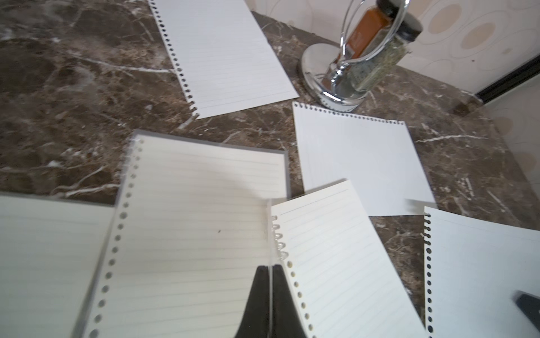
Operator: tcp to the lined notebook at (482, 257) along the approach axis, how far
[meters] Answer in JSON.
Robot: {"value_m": 0.152}
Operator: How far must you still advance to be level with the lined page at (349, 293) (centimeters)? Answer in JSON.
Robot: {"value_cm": 7.2}
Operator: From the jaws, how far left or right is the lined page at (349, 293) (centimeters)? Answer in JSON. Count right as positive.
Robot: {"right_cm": 9.5}
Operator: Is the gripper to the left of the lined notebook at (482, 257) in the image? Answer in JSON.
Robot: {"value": true}
